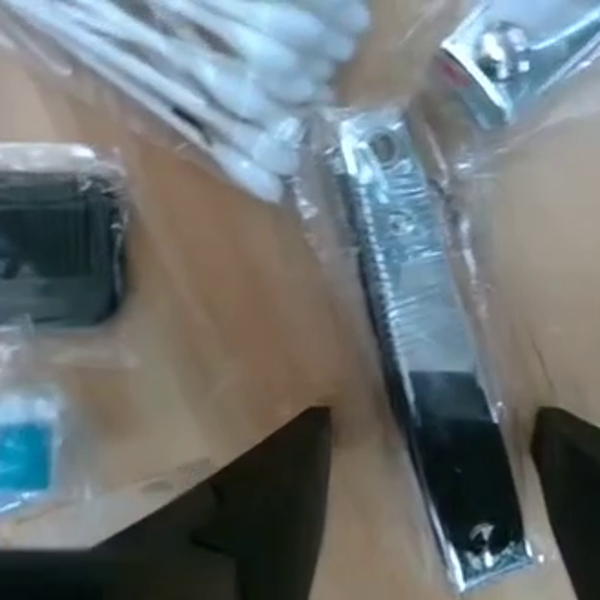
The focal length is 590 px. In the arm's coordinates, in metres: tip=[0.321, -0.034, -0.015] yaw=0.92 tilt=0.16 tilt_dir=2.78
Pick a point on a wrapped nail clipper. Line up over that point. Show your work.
Wrapped nail clipper: at (425, 391)
Spot straight below the gripper: (436, 430)
Error right in the image: about -0.003 m
Error up in the image: about 0.010 m
Image right, in the arm's axes = (cos(yaw), sin(yaw)) = (cos(0.92), sin(0.92)) = (0.606, 0.796)
Image up, in the arm's axes = (-sin(yaw), cos(yaw)) = (-0.796, 0.606)
Move = error right * image right + error up * image up = -0.003 * (0.606, 0.796) + 0.010 * (-0.796, 0.606) = (-0.010, 0.004) m
Target = tip + move = (0.321, -0.034) + (-0.010, 0.004) = (0.311, -0.030) m
Length of the move = sqrt((-0.010)^2 + 0.004^2) = 0.011 m
Lined up before the move (within 0.02 m)? 0.011 < 0.02, so yes
